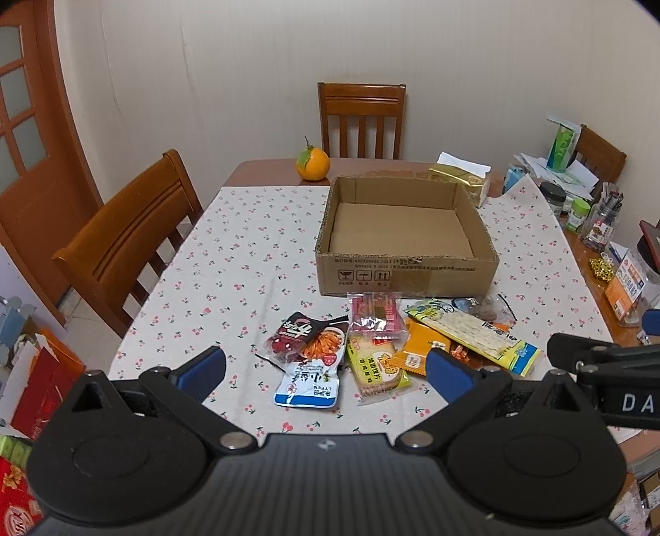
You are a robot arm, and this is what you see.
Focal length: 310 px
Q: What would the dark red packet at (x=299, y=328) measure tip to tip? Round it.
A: 7 cm
